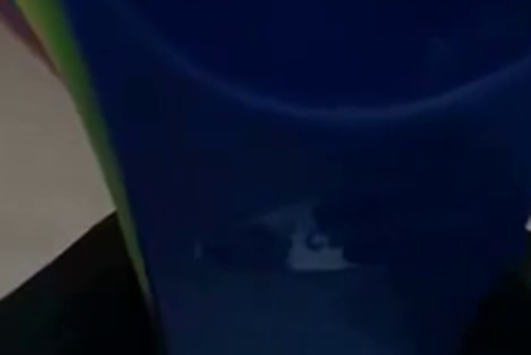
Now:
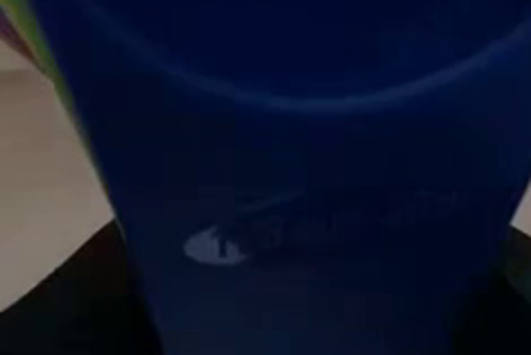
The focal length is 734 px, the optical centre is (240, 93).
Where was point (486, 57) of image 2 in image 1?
moved
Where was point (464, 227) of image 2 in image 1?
on the gripper
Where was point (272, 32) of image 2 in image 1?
moved
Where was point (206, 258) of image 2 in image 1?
moved
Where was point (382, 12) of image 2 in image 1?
moved
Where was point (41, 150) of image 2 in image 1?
out of view
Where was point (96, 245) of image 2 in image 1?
on the gripper
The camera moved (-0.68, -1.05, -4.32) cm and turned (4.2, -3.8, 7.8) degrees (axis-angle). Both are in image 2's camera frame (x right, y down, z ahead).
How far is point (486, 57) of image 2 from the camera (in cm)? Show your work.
Match in image 1: it moved, so can't triangulate
Depth ~ 6.4 cm
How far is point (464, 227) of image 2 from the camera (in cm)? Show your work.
Match in image 1: it moves with the camera, so can't triangulate
Depth ~ 7.2 cm
